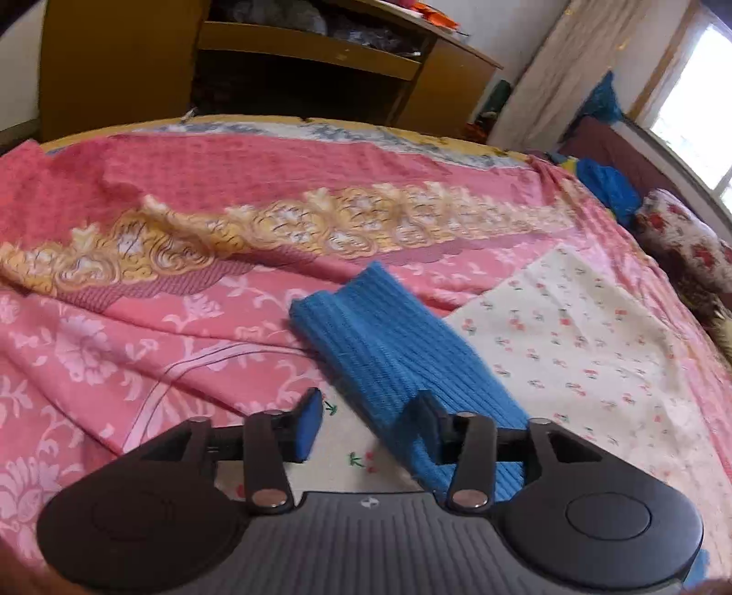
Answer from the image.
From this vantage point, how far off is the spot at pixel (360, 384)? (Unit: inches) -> 6.7 inches
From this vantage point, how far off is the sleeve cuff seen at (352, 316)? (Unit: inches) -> 7.5 inches
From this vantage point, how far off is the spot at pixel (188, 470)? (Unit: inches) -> 2.5 inches
